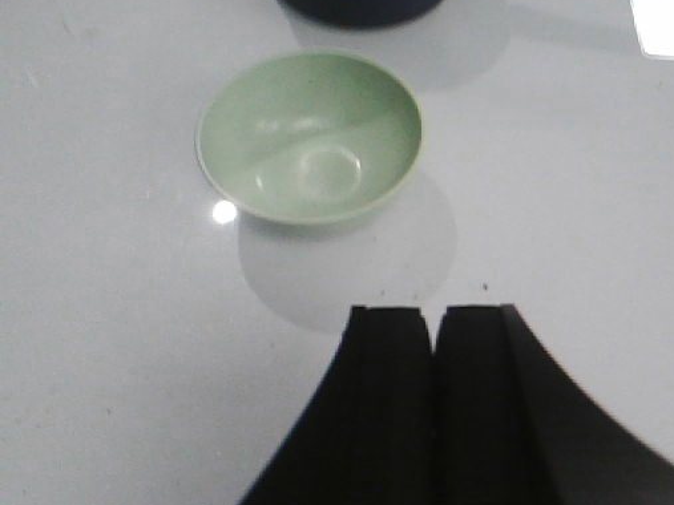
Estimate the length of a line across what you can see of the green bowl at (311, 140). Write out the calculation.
Physical size: about 13.5 cm
Opposite edges: (197, 138), (420, 138)
Size in pixels = 420 - 197 = 223 px
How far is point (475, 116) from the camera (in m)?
0.488
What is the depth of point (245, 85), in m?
0.426
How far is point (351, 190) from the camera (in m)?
0.445
